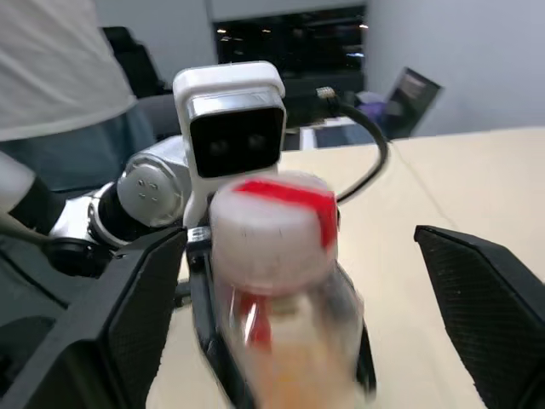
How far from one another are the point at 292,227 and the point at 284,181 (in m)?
0.023

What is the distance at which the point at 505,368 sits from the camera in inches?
2.58

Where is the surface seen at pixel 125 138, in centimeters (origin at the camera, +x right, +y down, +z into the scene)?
(-39.1, -17.8, 88.0)

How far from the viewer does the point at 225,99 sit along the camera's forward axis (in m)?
0.133

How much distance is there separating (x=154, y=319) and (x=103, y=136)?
865 millimetres

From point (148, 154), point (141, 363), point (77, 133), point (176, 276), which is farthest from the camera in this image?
point (77, 133)

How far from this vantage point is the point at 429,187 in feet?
1.697

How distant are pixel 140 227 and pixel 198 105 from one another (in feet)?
0.573

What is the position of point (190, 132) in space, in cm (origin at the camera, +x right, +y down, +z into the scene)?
(-3.3, -3.0, 13.5)

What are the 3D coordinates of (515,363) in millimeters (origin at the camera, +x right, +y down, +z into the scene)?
(46, 30, 63)

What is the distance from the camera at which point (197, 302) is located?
136 mm

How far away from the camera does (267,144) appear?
15.2 centimetres

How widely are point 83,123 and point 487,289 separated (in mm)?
890

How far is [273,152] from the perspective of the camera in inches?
6.21

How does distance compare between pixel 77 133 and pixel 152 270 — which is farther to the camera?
pixel 77 133

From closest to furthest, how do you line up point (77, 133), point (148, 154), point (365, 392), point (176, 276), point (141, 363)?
point (141, 363), point (176, 276), point (365, 392), point (148, 154), point (77, 133)

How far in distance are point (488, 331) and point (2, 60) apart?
0.875 metres

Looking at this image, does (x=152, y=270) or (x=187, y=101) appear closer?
(x=152, y=270)

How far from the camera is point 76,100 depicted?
76.3cm

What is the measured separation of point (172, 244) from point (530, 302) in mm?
81

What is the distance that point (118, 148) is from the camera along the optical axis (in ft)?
2.825

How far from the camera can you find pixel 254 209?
0.324 feet

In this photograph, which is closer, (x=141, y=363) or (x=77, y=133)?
(x=141, y=363)
